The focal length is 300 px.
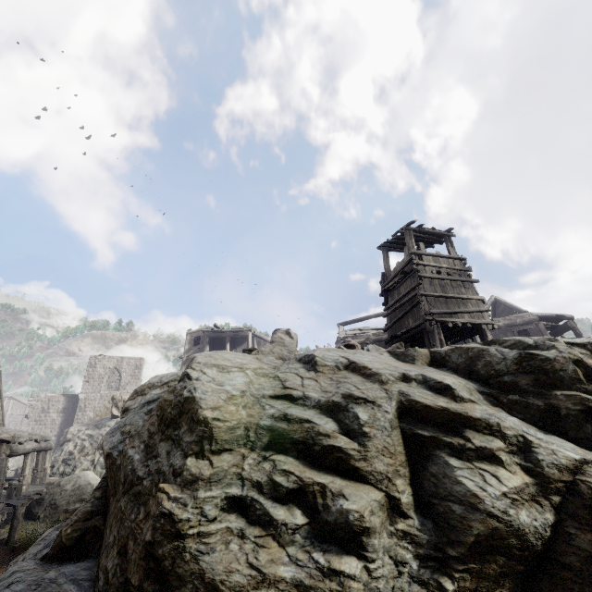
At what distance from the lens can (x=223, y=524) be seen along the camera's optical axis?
130 inches

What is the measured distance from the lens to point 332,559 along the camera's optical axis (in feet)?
9.99

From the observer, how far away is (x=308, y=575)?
2.97 metres

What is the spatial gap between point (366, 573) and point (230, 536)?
1.46 m

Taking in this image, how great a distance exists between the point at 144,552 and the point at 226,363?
245 cm

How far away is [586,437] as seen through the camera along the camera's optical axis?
4.34 metres

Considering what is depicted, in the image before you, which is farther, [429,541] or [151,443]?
[151,443]

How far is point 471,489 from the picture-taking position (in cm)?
347

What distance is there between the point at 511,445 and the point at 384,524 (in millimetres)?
2025

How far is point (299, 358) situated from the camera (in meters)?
5.59

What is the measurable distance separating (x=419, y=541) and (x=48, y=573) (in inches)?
212

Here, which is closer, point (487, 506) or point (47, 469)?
point (487, 506)

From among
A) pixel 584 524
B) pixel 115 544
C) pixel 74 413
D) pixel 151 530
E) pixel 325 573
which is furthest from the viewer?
pixel 74 413

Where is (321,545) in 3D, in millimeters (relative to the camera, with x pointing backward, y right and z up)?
(-3199, 275, -2694)

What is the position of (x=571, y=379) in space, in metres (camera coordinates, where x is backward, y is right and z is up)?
(-4.74, 4.41, -1.34)

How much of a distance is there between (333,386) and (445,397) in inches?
65.8

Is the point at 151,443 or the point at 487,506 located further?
the point at 151,443

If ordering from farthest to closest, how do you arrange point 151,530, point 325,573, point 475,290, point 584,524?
point 475,290 > point 584,524 > point 151,530 > point 325,573

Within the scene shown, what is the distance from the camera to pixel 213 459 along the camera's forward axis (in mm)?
3637

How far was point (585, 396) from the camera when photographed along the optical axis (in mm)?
4480

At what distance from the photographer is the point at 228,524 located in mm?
3322

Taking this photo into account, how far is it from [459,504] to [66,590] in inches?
215

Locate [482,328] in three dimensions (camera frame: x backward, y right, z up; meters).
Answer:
(-14.16, 8.92, -1.57)
